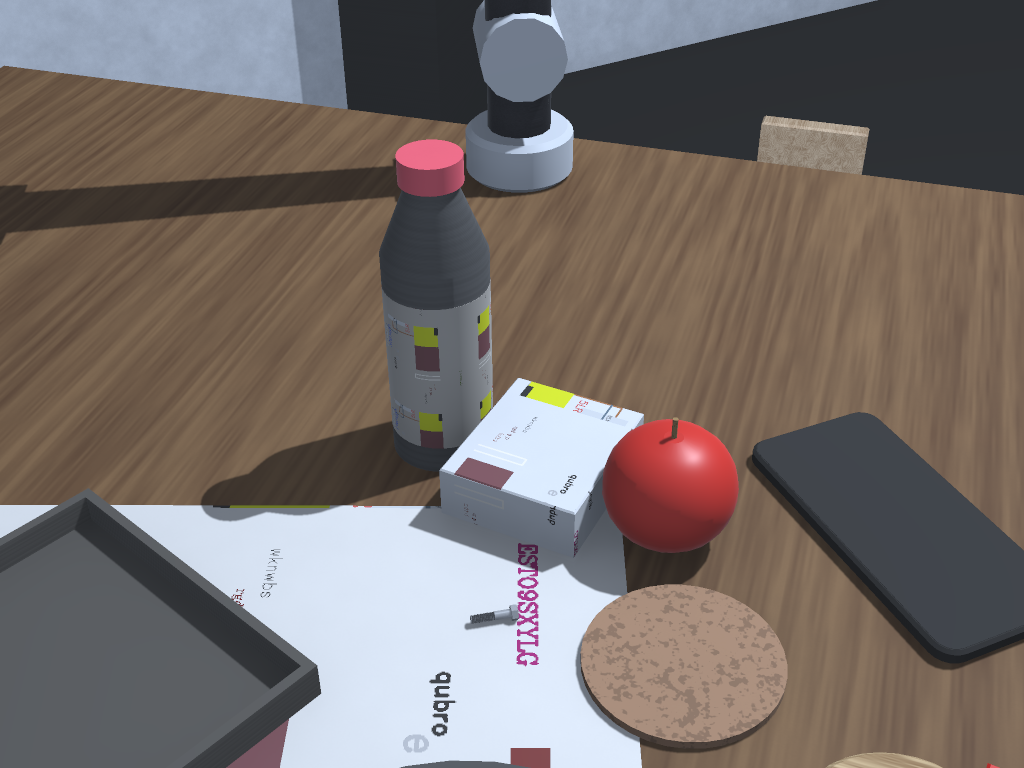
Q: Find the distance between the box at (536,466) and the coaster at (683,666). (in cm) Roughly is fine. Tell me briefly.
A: 12 centimeters or so.
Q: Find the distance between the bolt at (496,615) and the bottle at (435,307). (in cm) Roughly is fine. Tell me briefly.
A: 14 centimeters or so.
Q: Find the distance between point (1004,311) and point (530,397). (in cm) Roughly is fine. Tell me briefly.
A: 31 centimeters or so.
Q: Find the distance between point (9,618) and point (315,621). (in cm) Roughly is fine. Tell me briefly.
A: 13 centimeters or so.
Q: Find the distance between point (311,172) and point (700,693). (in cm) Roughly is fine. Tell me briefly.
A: 52 centimeters or so.
